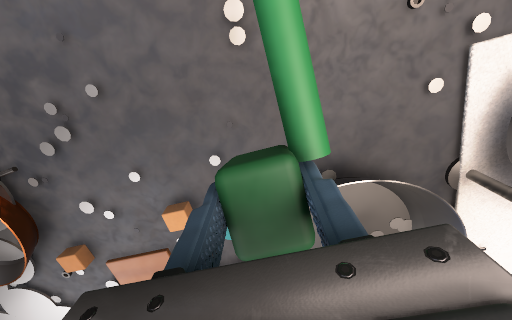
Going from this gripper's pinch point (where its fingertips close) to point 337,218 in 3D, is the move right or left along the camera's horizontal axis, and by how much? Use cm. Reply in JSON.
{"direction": "right", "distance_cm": 2.7}

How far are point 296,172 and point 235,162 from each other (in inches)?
1.48

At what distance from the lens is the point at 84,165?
1.422 feet

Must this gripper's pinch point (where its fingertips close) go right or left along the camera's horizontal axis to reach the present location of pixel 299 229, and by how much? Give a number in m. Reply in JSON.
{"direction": "right", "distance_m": 0.019}

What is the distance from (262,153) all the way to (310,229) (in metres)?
0.054

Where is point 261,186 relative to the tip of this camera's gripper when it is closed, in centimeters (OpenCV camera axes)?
(-0.2, -0.2, -3.2)

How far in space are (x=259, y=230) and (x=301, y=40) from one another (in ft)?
0.361

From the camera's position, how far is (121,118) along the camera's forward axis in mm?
395

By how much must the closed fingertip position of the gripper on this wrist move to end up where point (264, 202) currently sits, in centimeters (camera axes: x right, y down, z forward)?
(0.0, 0.7, -3.1)

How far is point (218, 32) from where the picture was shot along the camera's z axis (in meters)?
0.340

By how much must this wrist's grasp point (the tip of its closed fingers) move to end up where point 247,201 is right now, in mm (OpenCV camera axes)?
(-10, 7, -30)

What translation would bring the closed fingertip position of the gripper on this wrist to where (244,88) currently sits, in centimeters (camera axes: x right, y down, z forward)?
(-2.5, -13.7, 22.0)

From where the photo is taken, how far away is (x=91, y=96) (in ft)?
1.222

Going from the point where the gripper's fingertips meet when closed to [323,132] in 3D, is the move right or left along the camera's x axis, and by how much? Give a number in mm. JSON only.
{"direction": "right", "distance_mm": 36}

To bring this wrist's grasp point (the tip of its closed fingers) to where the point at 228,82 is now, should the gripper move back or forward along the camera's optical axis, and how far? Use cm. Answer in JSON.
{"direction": "forward", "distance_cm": 21.6}

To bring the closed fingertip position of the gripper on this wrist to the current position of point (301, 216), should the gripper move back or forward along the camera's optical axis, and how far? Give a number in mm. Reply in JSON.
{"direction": "back", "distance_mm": 30}

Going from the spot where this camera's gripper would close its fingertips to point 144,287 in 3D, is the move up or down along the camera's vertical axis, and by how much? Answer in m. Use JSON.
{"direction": "down", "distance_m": 0.021}

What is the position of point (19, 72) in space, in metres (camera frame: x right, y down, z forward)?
(-0.396, -0.146, 0.368)

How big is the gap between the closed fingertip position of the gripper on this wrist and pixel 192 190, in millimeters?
332

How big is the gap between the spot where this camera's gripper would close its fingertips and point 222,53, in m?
0.279
